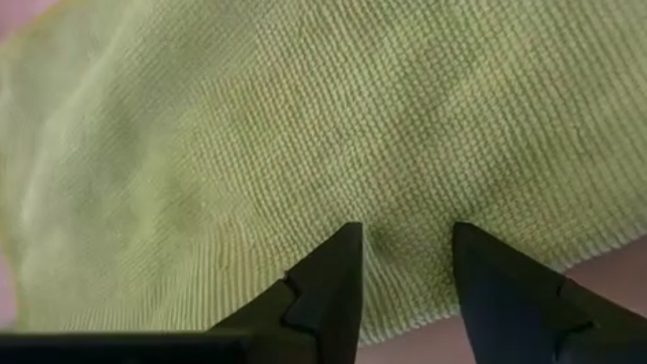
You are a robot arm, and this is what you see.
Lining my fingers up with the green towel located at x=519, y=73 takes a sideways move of 2.3 cm to the right.
